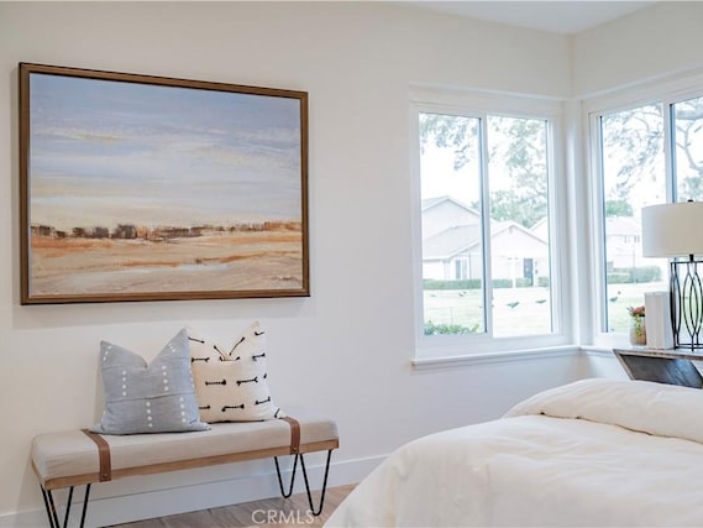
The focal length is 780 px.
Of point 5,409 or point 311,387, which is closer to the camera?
point 5,409

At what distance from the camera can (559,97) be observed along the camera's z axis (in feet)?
15.7

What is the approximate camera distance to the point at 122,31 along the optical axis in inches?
140

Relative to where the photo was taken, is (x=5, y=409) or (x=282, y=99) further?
(x=282, y=99)

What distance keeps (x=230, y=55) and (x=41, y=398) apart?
1.81 meters

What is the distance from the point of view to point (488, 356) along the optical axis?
450cm

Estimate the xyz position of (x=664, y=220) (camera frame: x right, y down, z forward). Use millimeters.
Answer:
(1481, -205, 3694)

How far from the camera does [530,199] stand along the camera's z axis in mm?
4825

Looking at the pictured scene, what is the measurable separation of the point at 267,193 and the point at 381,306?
88cm

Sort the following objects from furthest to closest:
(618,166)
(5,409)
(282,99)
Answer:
(618,166) > (282,99) > (5,409)

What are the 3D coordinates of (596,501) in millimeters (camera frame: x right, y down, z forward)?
(572, 555, 1825)

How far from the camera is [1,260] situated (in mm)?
3283

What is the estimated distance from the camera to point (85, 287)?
3424 millimetres

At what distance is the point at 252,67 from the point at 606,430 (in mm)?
2426

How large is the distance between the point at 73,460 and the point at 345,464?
4.99 feet

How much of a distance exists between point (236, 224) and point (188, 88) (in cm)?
67

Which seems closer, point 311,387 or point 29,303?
point 29,303

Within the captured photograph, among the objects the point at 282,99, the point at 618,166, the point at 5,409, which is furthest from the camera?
the point at 618,166

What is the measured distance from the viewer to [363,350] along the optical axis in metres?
4.12

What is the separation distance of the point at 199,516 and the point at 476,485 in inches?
72.8

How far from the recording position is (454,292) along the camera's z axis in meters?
4.53

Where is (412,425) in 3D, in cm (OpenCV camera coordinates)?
(33, 88, 427)

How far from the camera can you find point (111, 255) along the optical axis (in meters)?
3.48
